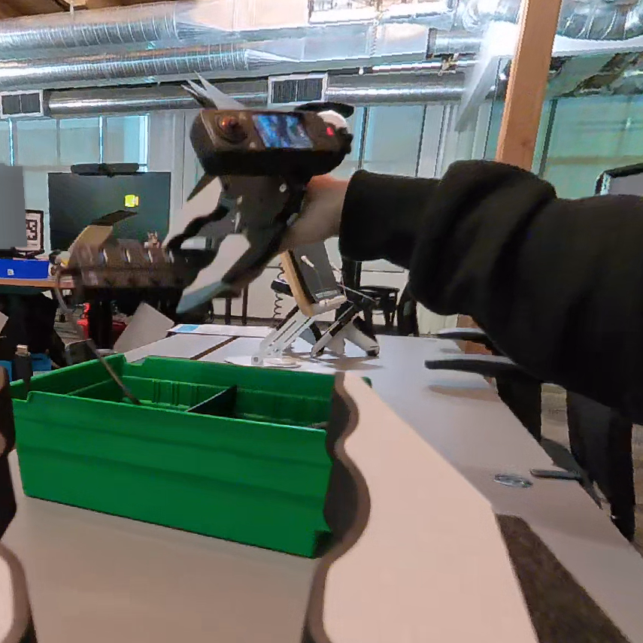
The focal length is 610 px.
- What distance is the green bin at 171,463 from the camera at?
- About 44.0 centimeters
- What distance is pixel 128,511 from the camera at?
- About 45.7 centimeters
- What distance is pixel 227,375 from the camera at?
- About 64.2 centimeters
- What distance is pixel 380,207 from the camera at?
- About 52.4 centimeters
